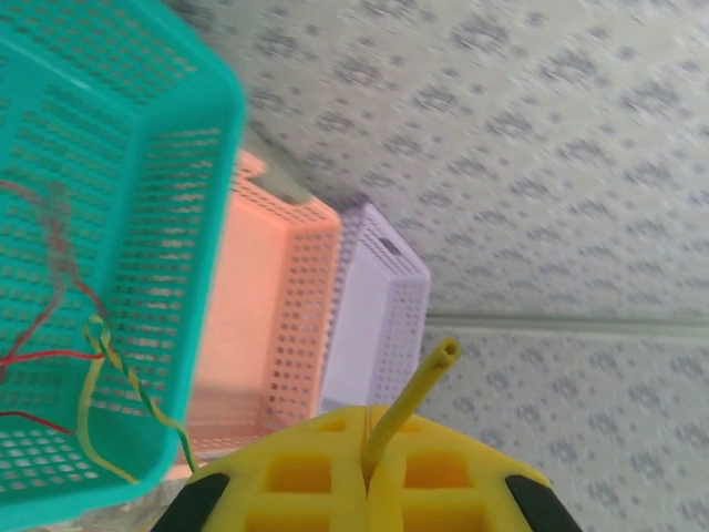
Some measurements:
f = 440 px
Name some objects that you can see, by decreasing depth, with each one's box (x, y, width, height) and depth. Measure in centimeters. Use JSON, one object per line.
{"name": "orange plastic basket", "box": [187, 154, 153, 303], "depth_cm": 53.8}
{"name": "teal plastic basket", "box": [0, 0, 246, 531], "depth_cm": 39.2}

